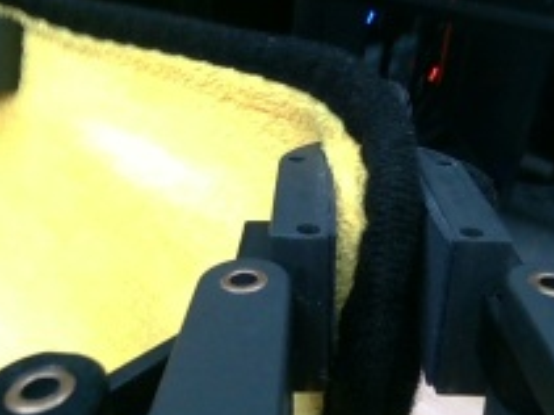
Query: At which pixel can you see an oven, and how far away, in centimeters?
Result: I can't tell, because I don't see any oven.
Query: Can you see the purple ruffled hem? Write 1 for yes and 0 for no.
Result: 0
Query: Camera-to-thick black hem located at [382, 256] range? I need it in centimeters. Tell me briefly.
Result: Around 8.4 cm.
